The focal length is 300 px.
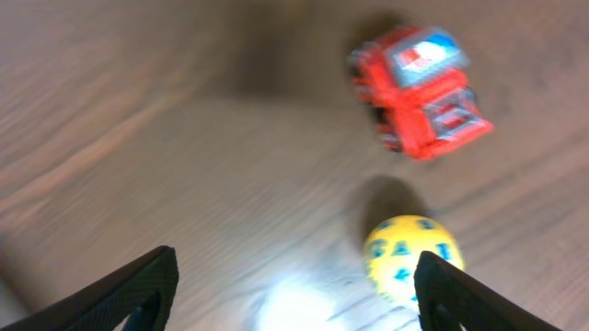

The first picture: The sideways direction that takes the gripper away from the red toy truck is left.
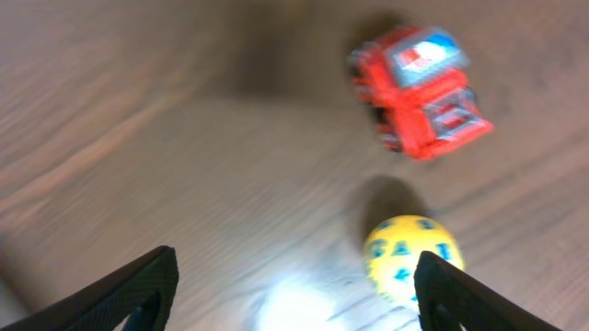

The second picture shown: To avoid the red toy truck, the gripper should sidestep left.
